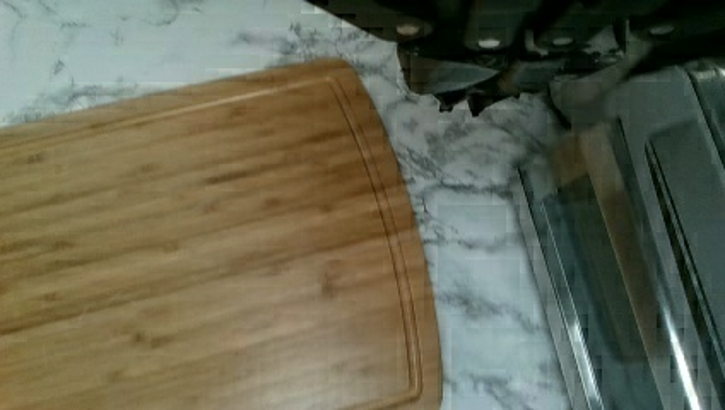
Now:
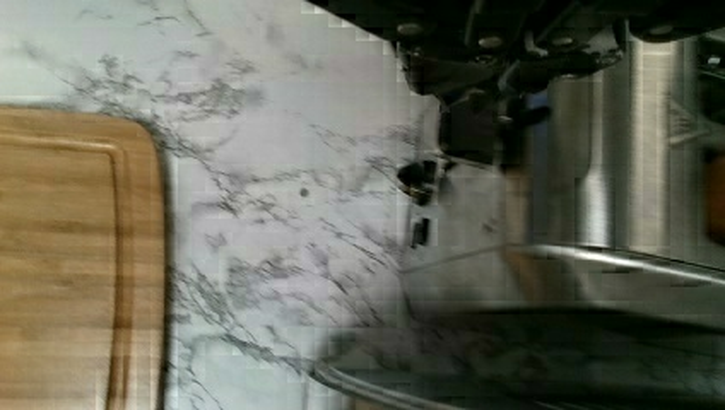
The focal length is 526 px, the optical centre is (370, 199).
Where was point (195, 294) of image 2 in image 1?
[411, 163]
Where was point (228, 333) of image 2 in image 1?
[441, 182]
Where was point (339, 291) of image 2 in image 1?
[506, 134]
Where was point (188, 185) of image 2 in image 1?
[379, 93]
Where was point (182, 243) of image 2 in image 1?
[390, 133]
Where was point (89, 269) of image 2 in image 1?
[344, 158]
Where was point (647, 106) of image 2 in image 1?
out of view
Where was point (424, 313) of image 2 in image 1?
[581, 117]
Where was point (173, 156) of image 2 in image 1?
[362, 77]
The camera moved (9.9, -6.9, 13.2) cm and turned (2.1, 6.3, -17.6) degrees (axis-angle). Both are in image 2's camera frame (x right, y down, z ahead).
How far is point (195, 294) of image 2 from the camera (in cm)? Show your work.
In image 1: (411, 163)
Lens distortion: small
With the camera's turn undone = (411, 163) rotated by (-2.1, -6.3, 17.6) degrees = (360, 187)
Disparity in x = 360 - 195 = 165 px
Pixels from centre = 360 - 370 = -10 px
Depth = (focal length × move right - pixels from centre × move ahead) / disparity = (526 × 9.9 - (-10) × 13.2) / 165 = (5207.4 - (-132)) / 165 = 5339.4 / 165 = 32.4 cm
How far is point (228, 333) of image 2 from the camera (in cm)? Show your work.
In image 1: (441, 182)
Lens distortion: small
With the camera's turn undone = (441, 182) rotated by (-2.1, -6.3, 17.6) degrees = (383, 214)
Disparity in x = 383 - 228 = 155 px
Pixels from centre = 383 - 370 = 13 px
Depth = (focal length × move right - pixels from centre × move ahead) / disparity = (526 × 9.9 - 13 × 13.2) / 155 = (5207.4 - 171.6) / 155 = 5035.8 / 155 = 32.5 cm
